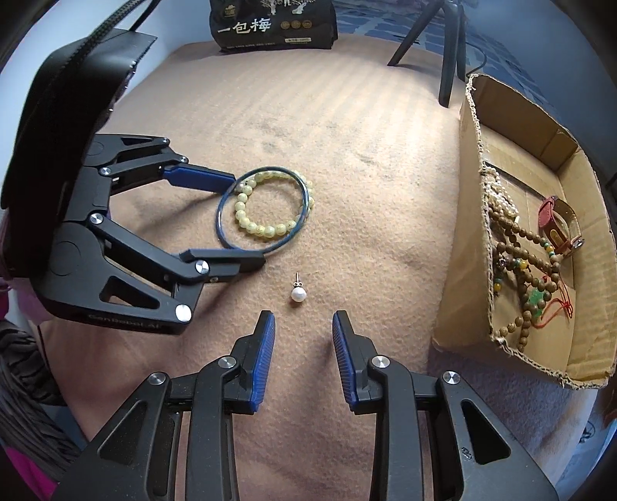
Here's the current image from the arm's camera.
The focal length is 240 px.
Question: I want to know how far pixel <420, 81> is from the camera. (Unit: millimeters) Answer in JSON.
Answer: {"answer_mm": 232}

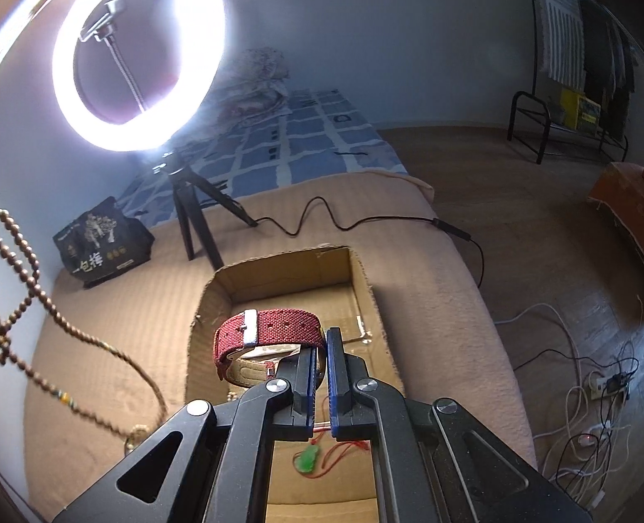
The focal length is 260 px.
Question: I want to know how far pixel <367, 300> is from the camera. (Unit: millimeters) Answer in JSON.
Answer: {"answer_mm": 234}

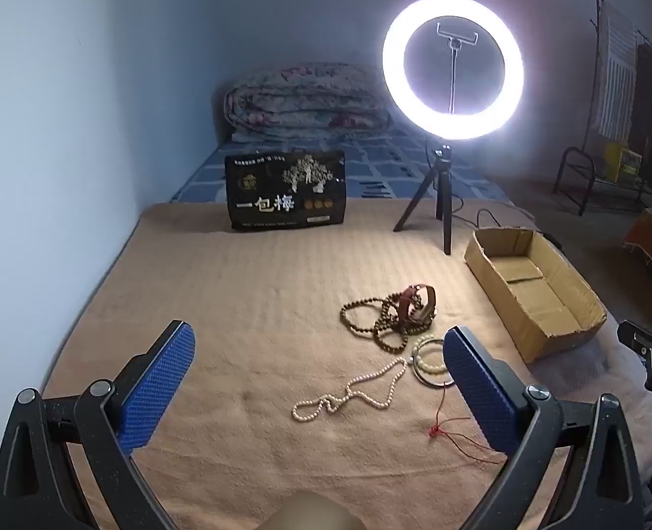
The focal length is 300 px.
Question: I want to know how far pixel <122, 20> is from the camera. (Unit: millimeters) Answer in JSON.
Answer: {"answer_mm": 371}

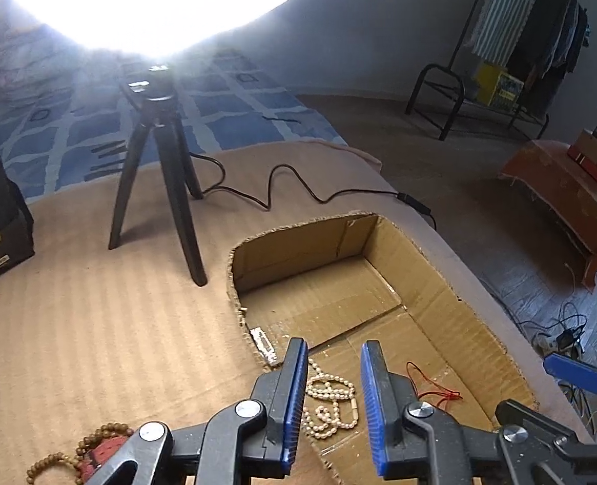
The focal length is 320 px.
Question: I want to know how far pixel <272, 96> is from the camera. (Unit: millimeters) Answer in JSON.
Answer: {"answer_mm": 718}

